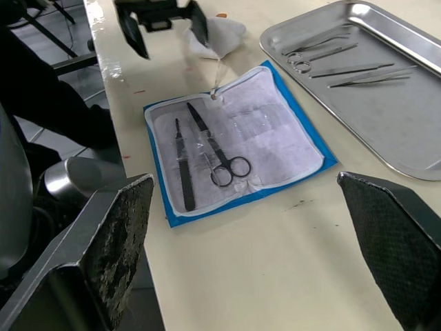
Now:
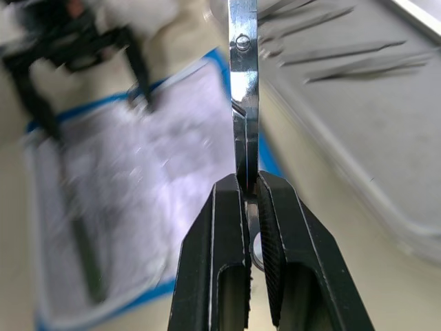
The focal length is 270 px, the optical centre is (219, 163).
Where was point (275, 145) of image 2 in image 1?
[311, 120]
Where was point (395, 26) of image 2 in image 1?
[386, 55]
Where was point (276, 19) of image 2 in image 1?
[305, 50]
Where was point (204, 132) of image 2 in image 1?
[264, 111]
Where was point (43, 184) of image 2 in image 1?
[161, 139]
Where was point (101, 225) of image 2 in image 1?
[202, 162]
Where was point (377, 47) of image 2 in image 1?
[374, 67]
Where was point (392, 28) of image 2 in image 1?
[384, 56]
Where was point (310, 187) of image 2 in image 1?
[335, 144]
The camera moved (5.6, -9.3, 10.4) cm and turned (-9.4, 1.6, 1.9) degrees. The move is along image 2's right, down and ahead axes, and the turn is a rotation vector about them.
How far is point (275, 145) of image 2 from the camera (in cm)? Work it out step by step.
In image 1: (311, 120)
Lens distortion: small
Corrected for the turn = (311, 120) rotated by (9.4, -1.6, -1.9) degrees = (304, 70)
Parallax in y = 70 − 145 = -75 px
Pixels from centre = 70 − 163 = -93 px
Depth = (focal length × move down − pixels from centre × move ahead) ÷ parallax = (270 × (-9.3) − (-93) × 10.4) ÷ (-75) = (-2511 − (-967.2)) ÷ (-75) = -1543.8 ÷ (-75) = 20.6 cm
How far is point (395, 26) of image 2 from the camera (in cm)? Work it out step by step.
In image 1: (386, 55)
Lens distortion: too large to triangulate
Depth ≈ 25.4 cm
